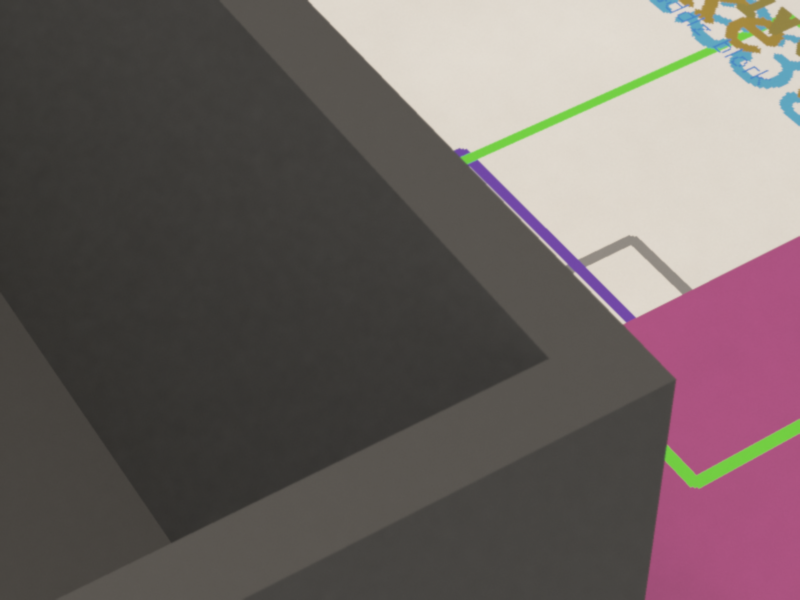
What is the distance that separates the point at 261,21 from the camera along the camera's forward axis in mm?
326

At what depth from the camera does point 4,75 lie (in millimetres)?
477

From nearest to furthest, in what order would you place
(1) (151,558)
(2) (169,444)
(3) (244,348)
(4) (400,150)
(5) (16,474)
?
1. (1) (151,558)
2. (4) (400,150)
3. (3) (244,348)
4. (2) (169,444)
5. (5) (16,474)

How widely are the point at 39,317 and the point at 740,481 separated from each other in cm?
19.9

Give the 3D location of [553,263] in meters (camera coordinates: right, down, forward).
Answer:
(0.022, -0.005, 0.286)

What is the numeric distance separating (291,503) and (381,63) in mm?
419

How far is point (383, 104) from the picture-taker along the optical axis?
0.311 m

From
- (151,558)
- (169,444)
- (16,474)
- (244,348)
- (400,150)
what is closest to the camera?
(151,558)

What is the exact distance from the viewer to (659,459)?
28.2 cm

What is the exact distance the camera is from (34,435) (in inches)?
21.54

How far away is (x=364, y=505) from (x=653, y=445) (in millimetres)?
47

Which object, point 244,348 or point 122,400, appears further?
point 122,400

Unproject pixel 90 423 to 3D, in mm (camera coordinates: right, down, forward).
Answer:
(-86, 34, 549)

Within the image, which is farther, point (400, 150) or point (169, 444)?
point (169, 444)

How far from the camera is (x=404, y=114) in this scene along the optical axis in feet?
1.015

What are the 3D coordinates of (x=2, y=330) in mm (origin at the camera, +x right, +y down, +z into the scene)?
(-115, 9, 575)

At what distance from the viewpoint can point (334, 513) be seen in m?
0.255

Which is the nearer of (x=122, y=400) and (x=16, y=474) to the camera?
(x=122, y=400)

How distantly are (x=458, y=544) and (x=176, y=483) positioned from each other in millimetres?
233

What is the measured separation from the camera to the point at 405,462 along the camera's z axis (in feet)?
0.856

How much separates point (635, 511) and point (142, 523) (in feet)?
0.854

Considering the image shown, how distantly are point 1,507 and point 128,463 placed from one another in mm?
36

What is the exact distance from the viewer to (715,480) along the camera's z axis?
53.8 cm
